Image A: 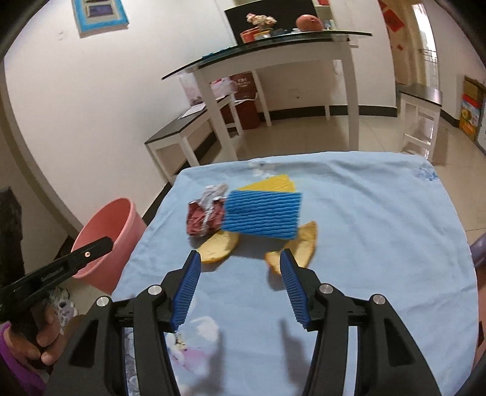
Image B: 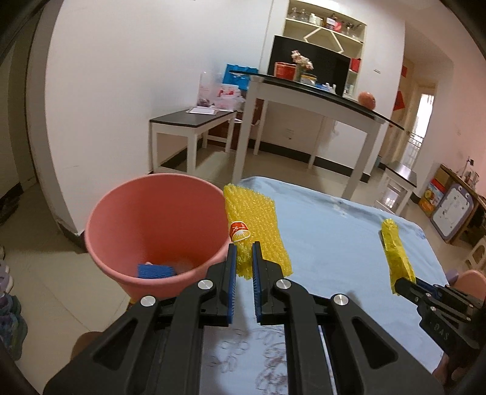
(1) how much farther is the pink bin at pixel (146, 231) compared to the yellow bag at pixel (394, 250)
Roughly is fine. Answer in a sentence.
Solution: In this image, the pink bin at pixel (146, 231) is behind the yellow bag at pixel (394, 250) by roughly 17 centimeters.
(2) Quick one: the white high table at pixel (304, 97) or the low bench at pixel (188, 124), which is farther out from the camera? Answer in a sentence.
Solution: In terms of distance to the camera, between the low bench at pixel (188, 124) and the white high table at pixel (304, 97) the larger belongs to the low bench.
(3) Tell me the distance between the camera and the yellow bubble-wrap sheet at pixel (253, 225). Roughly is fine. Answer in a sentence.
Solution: The z-distance from the camera to the yellow bubble-wrap sheet at pixel (253, 225) is 14 centimeters.
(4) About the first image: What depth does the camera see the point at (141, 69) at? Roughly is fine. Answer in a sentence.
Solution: Seen from the camera, the point at (141, 69) lies at a depth of 89 centimeters.
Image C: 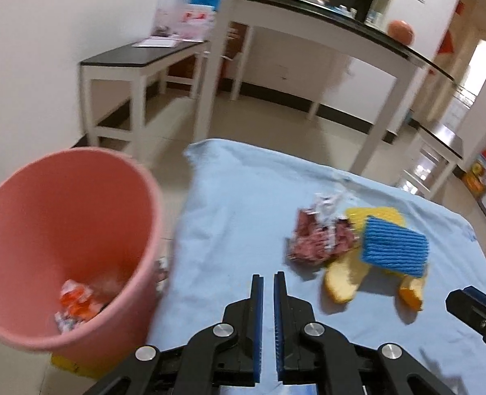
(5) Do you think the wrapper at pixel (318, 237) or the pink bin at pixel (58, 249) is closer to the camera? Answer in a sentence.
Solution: For the wrapper at pixel (318, 237) versus the pink bin at pixel (58, 249), closer to the camera is the wrapper.
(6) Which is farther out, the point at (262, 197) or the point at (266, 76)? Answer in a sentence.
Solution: Of the point at (262, 197) and the point at (266, 76), the more remote from the camera is the point at (266, 76).
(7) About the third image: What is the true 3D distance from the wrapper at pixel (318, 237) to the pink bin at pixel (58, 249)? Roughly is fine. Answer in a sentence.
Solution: The real-world distance between the wrapper at pixel (318, 237) and the pink bin at pixel (58, 249) is approximately 33 centimeters.
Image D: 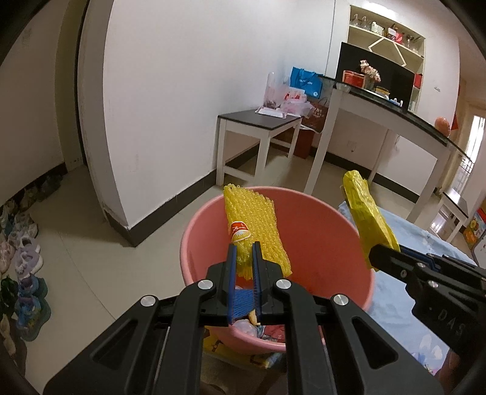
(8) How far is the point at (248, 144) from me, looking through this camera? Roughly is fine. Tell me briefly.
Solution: The point at (248, 144) sits 149 centimeters from the camera.
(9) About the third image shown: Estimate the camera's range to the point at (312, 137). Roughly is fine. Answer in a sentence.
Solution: The range from the camera to the point at (312, 137) is 160 centimeters.
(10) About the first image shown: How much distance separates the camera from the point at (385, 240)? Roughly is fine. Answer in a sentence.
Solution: The camera is separated from the point at (385, 240) by 17 centimeters.
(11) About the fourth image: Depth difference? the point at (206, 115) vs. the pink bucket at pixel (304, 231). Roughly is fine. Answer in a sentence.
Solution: Depth-wise, the point at (206, 115) exceeds the pink bucket at pixel (304, 231) by 58 centimeters.
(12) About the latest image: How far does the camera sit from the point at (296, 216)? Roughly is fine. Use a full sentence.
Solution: The distance between the camera and the point at (296, 216) comes out to 28 centimeters.
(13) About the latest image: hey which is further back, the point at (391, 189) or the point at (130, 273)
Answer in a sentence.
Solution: Looking at the point at (391, 189) and the point at (130, 273), the one further back is the point at (391, 189).
